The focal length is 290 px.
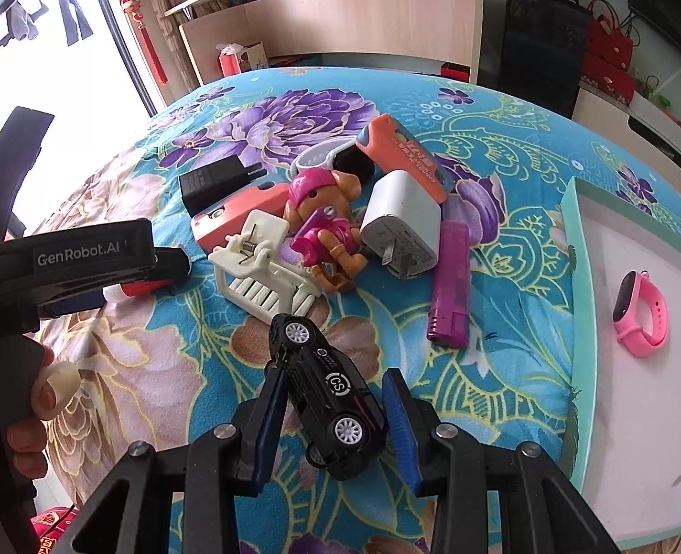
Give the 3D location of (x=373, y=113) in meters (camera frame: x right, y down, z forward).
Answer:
(0.035, -0.170, 0.270)

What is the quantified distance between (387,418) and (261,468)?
0.054m

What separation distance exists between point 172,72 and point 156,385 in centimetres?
158.9

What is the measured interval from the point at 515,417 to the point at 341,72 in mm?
458

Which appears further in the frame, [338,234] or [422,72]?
[422,72]

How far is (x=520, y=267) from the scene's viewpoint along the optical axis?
15.6 cm

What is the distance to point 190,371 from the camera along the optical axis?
13.5cm

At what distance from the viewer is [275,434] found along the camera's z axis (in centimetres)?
8.2

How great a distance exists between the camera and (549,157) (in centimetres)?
21.6

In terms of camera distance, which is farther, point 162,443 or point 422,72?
point 422,72

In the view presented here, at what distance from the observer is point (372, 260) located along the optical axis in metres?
0.168

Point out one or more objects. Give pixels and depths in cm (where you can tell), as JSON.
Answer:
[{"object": "white plug block", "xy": [405, 225], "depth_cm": 13.5}, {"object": "black toy car", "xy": [333, 403], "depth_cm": 9.8}, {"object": "pink watch", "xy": [641, 312]}, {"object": "pink toy pup", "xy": [324, 221], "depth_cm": 14.2}, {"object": "black charger", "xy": [219, 182], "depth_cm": 18.7}, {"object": "white tray", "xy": [642, 419]}]

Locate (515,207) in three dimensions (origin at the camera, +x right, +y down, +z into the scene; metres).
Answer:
(0.129, -0.054, 0.186)

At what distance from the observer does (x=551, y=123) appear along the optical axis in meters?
0.250

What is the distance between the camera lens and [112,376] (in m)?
0.137

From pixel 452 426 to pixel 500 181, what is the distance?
199mm

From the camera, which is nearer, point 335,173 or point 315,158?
point 335,173

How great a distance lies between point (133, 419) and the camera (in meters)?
0.121
